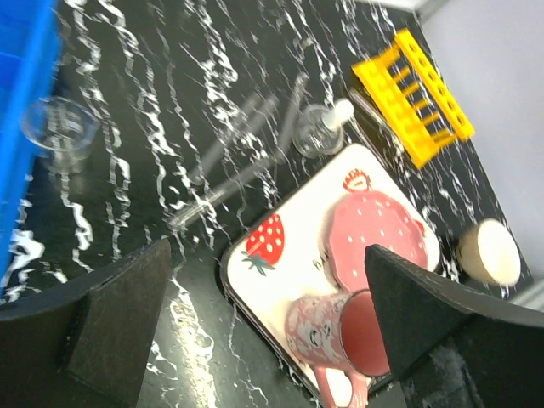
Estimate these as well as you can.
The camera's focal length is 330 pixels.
[request] Please provide the camera-relative position of the pink cup as an (x, y, z) triple in m, using the convention x right, y down, z forward.
[reply] (0.060, 0.125, 0.330)
